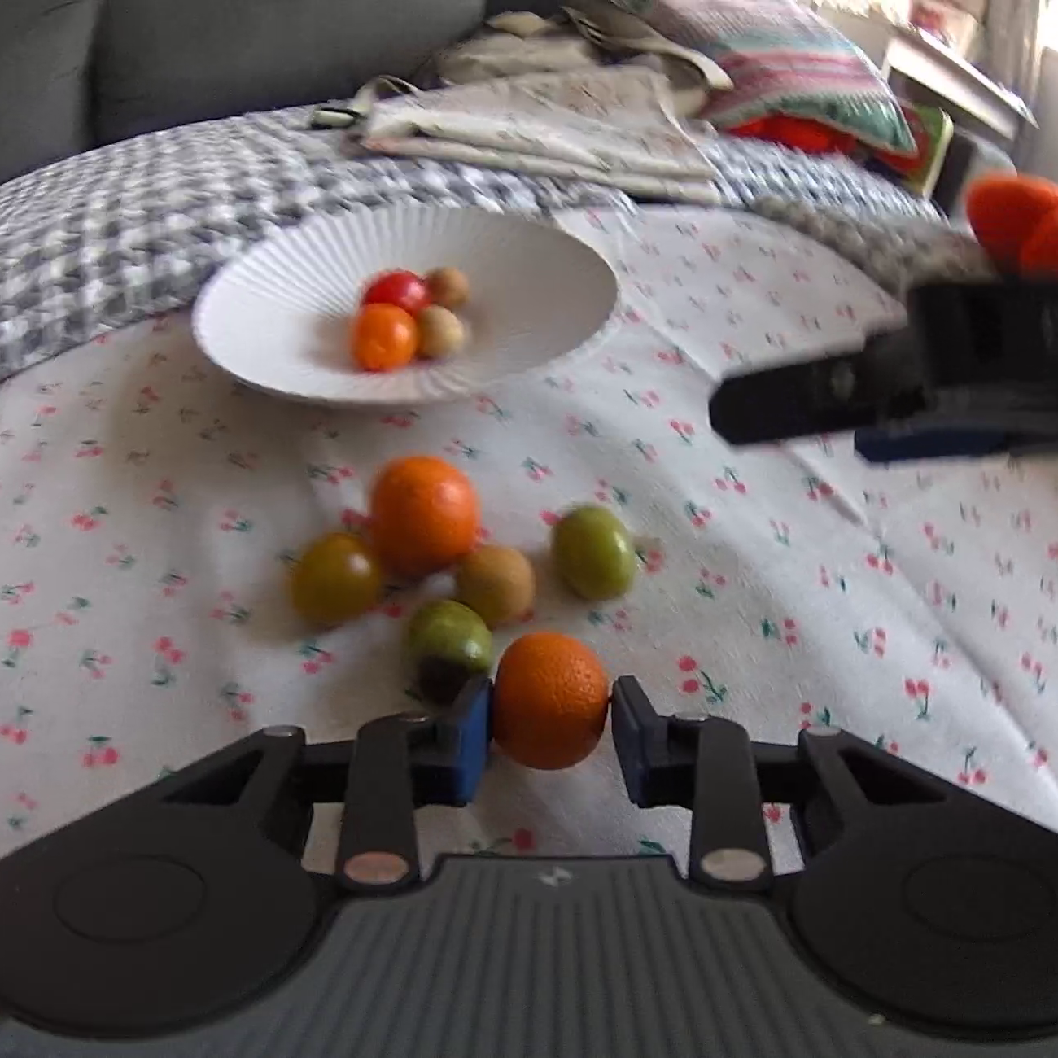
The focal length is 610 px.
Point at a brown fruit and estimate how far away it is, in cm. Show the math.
Pixel: (495, 583)
Endpoints: (467, 556), (531, 612)
Apparent size = √((531 − 467)² + (612 − 556)²) = 85 px
Physical size ≈ 2.8 cm
Depth = focal length × physical size ÷ apparent size = 610 × 2.8 ÷ 85 = 20.1 cm
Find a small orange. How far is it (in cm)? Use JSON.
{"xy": [550, 699], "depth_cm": 13.5}
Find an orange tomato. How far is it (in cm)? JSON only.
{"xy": [382, 336], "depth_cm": 26.0}
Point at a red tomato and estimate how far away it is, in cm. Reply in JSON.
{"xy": [395, 291], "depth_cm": 28.4}
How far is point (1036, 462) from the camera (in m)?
0.291
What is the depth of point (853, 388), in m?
0.098
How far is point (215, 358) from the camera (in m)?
0.219
